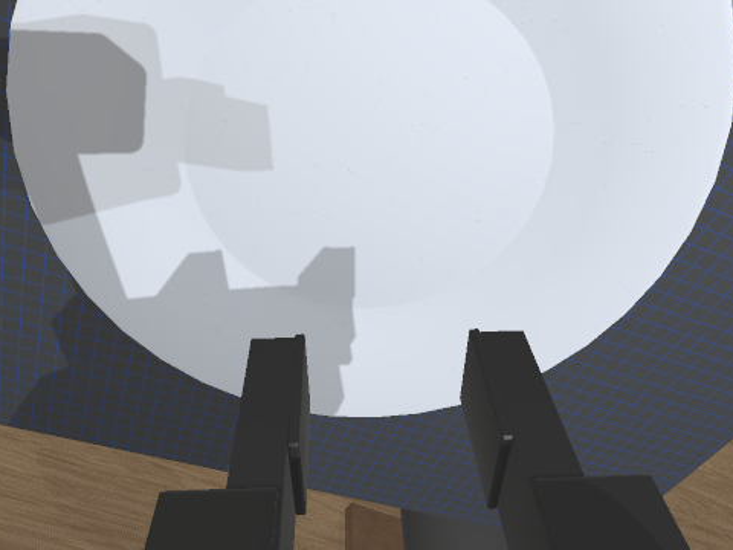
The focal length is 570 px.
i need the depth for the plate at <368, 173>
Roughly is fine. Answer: 23 centimeters
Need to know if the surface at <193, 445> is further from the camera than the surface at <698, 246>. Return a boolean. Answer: True
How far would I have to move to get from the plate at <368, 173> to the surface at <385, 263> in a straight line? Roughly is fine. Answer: 4 centimeters
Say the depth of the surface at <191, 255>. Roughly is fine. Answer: 24 centimeters
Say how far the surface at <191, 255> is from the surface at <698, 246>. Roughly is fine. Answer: 22 centimeters
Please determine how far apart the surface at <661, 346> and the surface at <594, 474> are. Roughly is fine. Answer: 11 centimeters
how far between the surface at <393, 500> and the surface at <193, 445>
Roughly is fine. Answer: 13 centimeters
